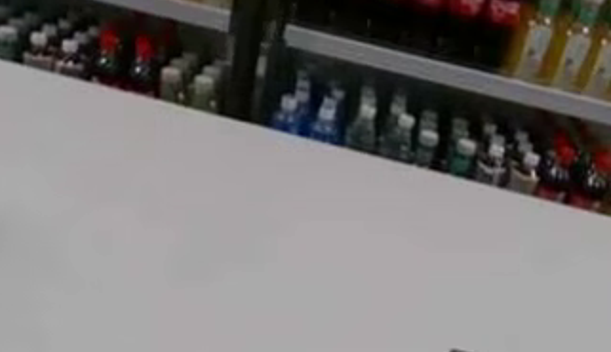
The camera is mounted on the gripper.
Q1. Give me the depth of the surface at (453, 227). In cm, please. Just the number.
A1. 50.4

Q2. Which sits further from the lens, the surface at (39, 198) or the surface at (349, 153)?
A2. surface at (349, 153)

Q3. Estimate how far from the lens the surface at (337, 176) is. In cm, please. Just the number.
A3. 54.2

Q4. Next, the distance between the surface at (349, 153) and the surface at (316, 136). In cm, please. Just the number.
A4. 75.2

Q5. From where the camera sits, does the surface at (204, 200) lie nearer than the surface at (438, 4)?
A5. yes

Q6. Estimate the camera's range to the surface at (316, 136). In cm, please. Just the number.
A6. 133.4

